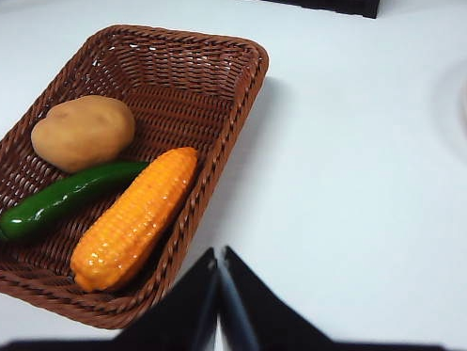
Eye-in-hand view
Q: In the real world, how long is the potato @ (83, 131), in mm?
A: Roughly 90 mm.
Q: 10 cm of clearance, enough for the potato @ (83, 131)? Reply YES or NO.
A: YES.
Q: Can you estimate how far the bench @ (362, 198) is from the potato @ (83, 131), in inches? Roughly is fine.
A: Roughly 10 in.
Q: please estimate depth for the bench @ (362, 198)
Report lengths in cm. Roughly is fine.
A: Roughly 38 cm.
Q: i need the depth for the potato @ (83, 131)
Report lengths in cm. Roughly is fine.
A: Roughly 36 cm.
